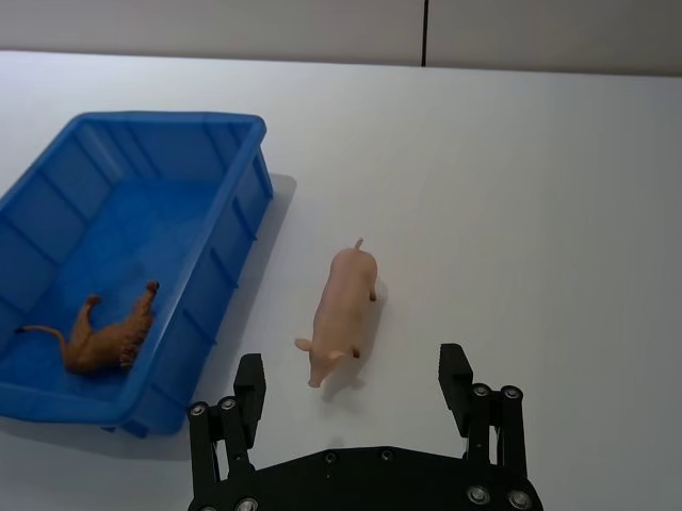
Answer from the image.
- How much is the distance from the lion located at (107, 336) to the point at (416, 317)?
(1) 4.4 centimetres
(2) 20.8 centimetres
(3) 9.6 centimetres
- (2) 20.8 centimetres
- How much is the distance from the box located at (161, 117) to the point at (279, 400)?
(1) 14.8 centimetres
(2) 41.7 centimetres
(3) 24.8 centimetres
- (3) 24.8 centimetres
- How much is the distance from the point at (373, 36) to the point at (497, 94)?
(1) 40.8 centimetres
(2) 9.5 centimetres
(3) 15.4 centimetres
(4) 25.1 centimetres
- (3) 15.4 centimetres
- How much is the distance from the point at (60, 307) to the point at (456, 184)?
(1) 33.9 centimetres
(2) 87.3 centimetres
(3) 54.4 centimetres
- (1) 33.9 centimetres
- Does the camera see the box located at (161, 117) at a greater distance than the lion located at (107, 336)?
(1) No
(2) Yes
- (2) Yes
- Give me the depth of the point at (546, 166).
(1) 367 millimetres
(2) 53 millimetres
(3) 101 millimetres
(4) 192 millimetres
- (1) 367 millimetres
